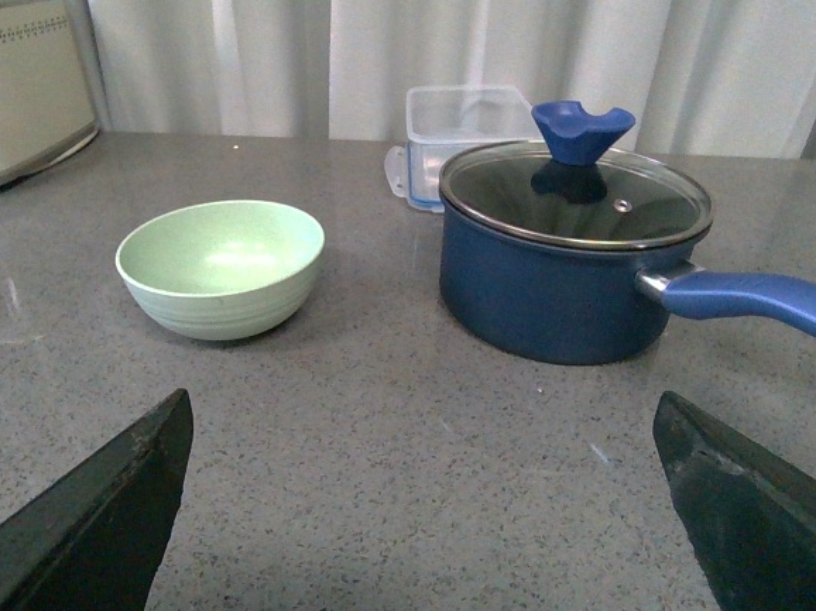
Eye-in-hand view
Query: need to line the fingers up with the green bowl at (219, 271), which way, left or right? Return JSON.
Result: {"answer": "left"}
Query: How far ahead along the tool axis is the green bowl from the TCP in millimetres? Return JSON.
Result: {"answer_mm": 287}
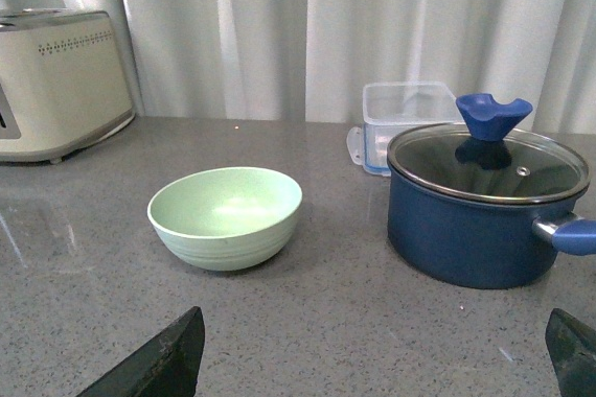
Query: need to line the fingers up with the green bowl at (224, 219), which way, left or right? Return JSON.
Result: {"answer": "left"}
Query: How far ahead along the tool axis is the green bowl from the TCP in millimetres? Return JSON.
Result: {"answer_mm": 287}
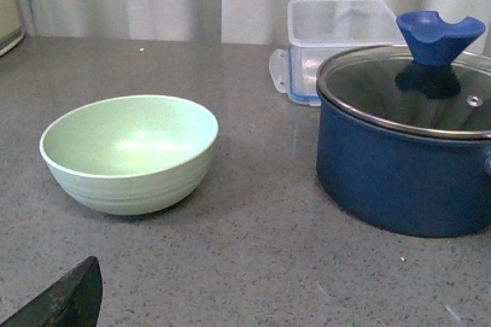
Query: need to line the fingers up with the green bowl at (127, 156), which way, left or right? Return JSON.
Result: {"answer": "left"}
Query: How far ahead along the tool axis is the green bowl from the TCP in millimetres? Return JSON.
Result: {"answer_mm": 287}
